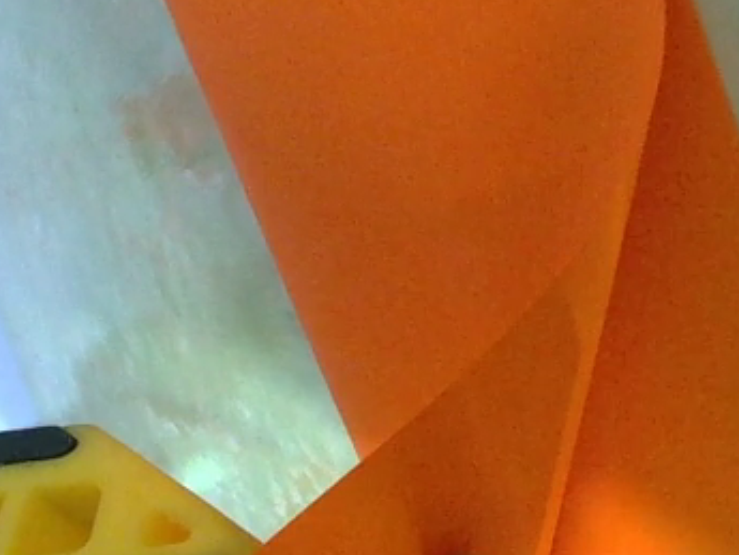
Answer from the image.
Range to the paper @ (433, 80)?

About 101mm.

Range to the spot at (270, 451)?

About 207mm.

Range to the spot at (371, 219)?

About 126mm.

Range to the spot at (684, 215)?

About 77mm.

